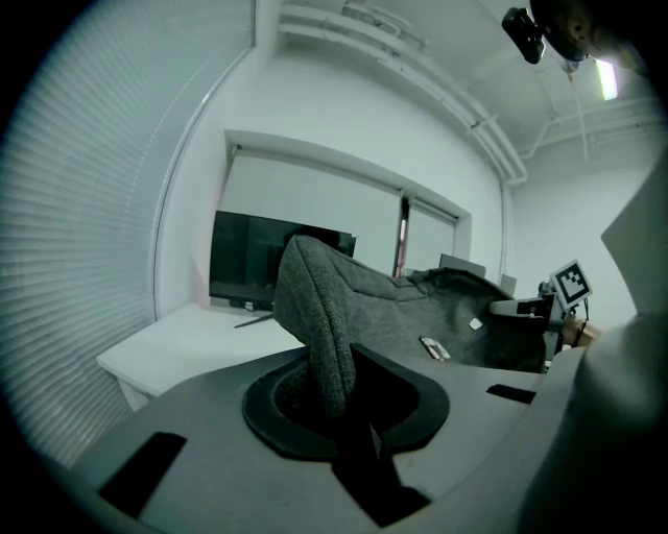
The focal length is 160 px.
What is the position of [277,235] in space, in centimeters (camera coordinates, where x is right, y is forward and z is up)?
(-24.3, 61.4, 12.7)

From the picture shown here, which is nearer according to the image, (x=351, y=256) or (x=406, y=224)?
(x=351, y=256)

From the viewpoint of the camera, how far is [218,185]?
31.18 inches

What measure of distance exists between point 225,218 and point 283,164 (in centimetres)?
61.2

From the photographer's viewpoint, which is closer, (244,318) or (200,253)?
(244,318)

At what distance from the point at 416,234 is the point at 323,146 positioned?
1042mm

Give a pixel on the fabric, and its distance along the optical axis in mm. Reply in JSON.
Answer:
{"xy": [324, 335], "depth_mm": 86}

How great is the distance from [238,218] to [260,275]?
25.2 centimetres

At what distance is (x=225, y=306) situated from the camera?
2.430 feet

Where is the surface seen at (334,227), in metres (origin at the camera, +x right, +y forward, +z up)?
(-0.015, 1.037, 0.258)

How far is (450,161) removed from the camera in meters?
1.186

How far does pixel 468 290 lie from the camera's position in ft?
0.838

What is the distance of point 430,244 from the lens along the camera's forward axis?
54.25 inches

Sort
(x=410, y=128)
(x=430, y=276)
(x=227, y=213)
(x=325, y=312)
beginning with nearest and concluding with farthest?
(x=325, y=312) < (x=430, y=276) < (x=227, y=213) < (x=410, y=128)

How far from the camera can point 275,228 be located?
23.96 inches

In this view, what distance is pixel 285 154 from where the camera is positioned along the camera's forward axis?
0.907 m

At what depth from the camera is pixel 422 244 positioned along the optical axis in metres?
1.343

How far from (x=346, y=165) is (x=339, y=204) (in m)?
0.293
